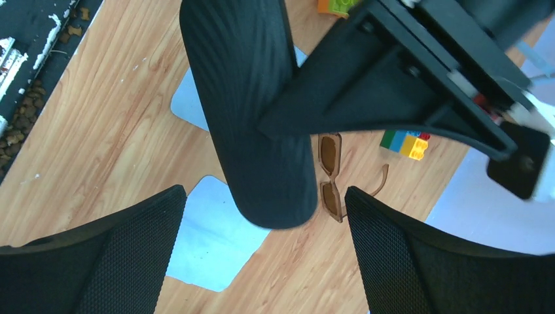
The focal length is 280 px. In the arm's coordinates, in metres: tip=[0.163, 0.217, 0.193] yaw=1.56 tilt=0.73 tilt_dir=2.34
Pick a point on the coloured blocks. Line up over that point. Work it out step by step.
Coloured blocks: pixel (406, 142)
Spot straight below the gripper: (237, 170)
Offset right in the image ≈ 0.325 m
Offset up in the image ≈ -0.067 m (as if seen from straight overhead; perspective puts the point's pixel above the landing spot)
Image right, in the arm's axes = (cos(yaw), sin(yaw)) = (cos(1.56), sin(1.56)) = (0.011, 1.000)
Image up, in the arm's axes = (-sin(yaw), cos(yaw)) = (-1.000, 0.011)
Move = offset right × image right + offset up × image up = 0.325 × (0.011, 1.000) + (-0.067) × (-1.000, 0.011) = (0.071, 0.324) m
Target = tip + move = (0.163, 0.217) + (0.071, 0.324) = (0.234, 0.541) m
Distance to move = √(0.071² + 0.324²) = 0.332 m
Already lined up (within 0.02 m)? 0.332 ≥ 0.02, so no
